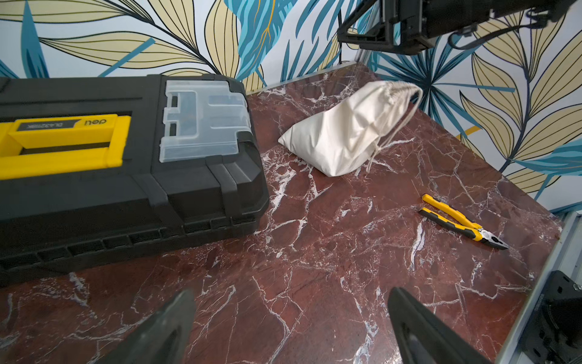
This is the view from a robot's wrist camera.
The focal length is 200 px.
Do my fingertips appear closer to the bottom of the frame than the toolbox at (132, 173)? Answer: Yes
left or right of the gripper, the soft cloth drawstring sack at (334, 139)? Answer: Right
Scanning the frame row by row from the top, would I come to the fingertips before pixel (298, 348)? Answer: Yes
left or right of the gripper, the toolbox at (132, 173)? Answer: Left
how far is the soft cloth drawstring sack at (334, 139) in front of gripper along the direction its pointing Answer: 33.8 cm
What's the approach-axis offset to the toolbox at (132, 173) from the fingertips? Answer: 12.0 cm
